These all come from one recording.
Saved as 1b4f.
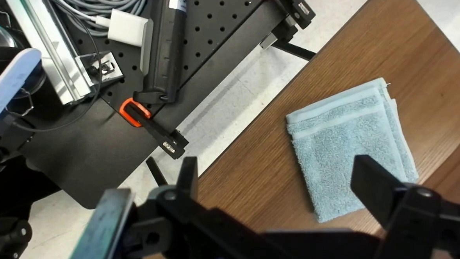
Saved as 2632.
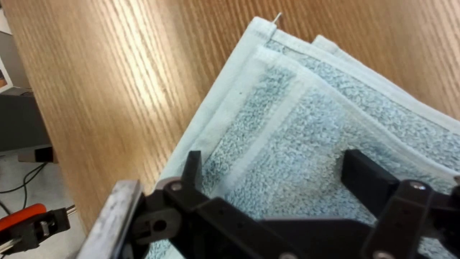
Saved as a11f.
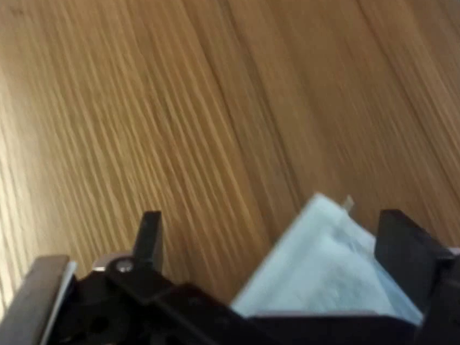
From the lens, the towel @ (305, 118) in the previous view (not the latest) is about 156 millimetres away.
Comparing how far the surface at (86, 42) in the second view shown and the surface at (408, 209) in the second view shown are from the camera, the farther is the surface at (86, 42) in the second view shown.
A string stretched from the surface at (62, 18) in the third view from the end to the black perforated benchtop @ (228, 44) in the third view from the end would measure 230 millimetres.
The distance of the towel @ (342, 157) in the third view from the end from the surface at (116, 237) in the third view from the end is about 427 millimetres.
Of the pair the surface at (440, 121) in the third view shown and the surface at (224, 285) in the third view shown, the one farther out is the surface at (440, 121) in the third view shown.
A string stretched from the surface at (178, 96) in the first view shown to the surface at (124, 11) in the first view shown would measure 135 millimetres.
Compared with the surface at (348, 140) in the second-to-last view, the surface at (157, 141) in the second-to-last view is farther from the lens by 26 millimetres.
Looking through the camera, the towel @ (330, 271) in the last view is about 188 millimetres away.
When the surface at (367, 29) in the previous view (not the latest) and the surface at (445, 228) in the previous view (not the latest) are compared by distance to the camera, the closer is the surface at (445, 228) in the previous view (not the latest).
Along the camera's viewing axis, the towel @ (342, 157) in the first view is 457 millimetres out.
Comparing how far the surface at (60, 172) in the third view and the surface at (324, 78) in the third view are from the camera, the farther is the surface at (324, 78) in the third view.
